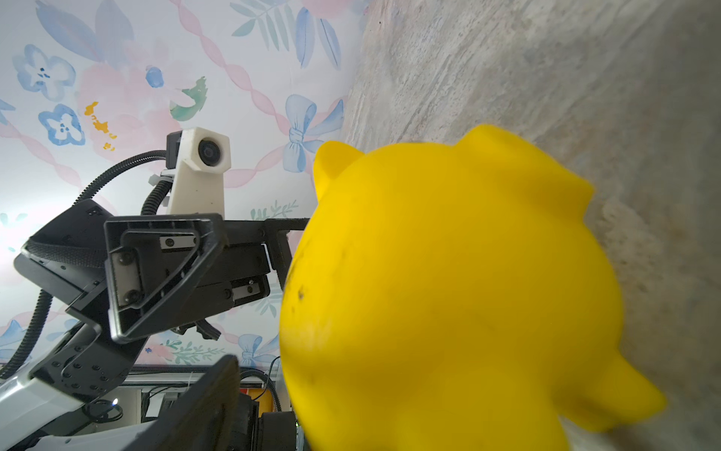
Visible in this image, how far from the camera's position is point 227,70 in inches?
17.92

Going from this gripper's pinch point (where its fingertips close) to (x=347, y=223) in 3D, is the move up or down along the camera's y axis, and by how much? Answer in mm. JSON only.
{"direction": "up", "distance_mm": 51}

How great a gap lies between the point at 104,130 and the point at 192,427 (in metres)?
0.566

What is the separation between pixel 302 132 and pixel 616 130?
1.621 ft

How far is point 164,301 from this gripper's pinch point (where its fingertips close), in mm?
99

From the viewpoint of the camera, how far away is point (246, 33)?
446mm

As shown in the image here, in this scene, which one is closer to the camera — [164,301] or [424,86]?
[164,301]

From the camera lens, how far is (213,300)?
0.590 feet

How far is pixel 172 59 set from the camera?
0.428 m

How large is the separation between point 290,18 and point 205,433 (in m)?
0.561

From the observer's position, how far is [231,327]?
64.1cm

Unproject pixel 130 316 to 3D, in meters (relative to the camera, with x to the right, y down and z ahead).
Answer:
(-0.113, 0.045, 0.133)

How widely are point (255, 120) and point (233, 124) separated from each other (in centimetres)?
4.1

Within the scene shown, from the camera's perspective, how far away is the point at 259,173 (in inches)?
20.71

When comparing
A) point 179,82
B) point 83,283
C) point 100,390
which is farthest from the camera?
point 179,82

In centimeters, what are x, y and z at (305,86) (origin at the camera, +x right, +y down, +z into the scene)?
(-7.6, -25.5, 49.9)

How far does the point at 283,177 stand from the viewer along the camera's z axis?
540 millimetres

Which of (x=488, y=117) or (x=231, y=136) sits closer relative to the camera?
(x=488, y=117)

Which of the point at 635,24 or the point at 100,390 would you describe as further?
the point at 100,390

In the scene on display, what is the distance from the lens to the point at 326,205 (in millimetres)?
76

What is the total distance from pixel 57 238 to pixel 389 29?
0.378m

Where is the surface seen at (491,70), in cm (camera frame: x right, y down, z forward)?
(8.6, -8.4, 14.7)

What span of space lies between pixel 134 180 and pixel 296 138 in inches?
12.19

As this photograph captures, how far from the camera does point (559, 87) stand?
109 mm

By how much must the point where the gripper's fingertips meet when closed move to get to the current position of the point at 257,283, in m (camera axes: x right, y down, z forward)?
(-0.079, -0.001, 0.135)

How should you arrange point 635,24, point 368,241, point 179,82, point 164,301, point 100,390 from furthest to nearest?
point 179,82 → point 100,390 → point 164,301 → point 635,24 → point 368,241

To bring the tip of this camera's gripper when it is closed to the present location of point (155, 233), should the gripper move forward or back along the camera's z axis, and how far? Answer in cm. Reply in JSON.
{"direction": "forward", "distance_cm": 4.5}
